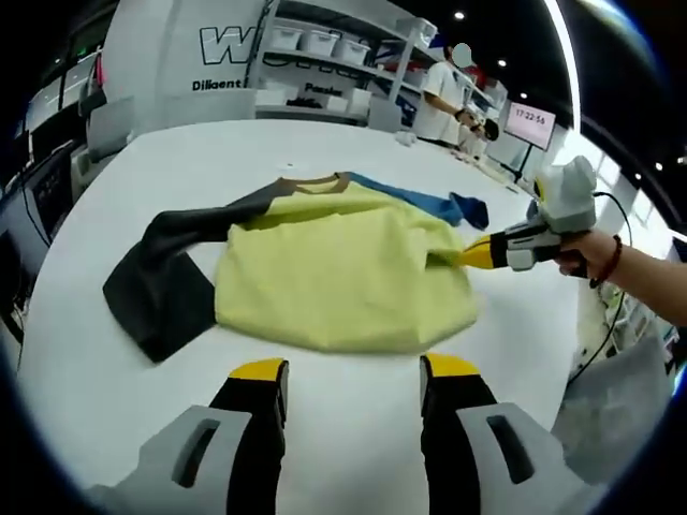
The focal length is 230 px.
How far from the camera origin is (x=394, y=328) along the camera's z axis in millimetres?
186

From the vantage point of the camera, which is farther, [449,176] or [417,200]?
[449,176]

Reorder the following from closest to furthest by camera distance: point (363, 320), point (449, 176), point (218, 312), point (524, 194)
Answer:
point (218, 312)
point (363, 320)
point (449, 176)
point (524, 194)

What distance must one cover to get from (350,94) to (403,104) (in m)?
1.274

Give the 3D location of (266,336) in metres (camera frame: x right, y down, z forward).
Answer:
(-0.060, 0.058, 0.153)

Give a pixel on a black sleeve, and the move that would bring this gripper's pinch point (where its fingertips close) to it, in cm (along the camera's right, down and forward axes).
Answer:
(161, 290), offset (-15.6, -2.3, 1.9)

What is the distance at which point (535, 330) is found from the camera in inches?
8.85

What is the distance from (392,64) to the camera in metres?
2.001

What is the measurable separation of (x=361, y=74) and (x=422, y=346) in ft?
10.316

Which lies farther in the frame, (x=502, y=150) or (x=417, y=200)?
(x=502, y=150)

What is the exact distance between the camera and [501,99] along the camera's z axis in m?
3.237

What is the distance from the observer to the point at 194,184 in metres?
0.291

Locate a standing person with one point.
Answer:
(440, 91)

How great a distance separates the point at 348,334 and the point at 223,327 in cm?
9.8

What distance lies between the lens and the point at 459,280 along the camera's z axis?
26.0 centimetres

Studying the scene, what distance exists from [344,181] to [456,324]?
293mm

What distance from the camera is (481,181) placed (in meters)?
0.841

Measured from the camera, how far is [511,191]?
3.289 feet

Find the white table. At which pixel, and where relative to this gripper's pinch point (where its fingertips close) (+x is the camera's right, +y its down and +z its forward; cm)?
(322, 150), offset (-6.4, -32.3, 41.1)

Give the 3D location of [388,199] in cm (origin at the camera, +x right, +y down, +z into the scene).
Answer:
(6.6, -9.8, 37.0)

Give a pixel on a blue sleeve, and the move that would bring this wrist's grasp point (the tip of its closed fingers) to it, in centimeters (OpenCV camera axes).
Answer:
(413,199), offset (12.9, -16.4, 29.6)
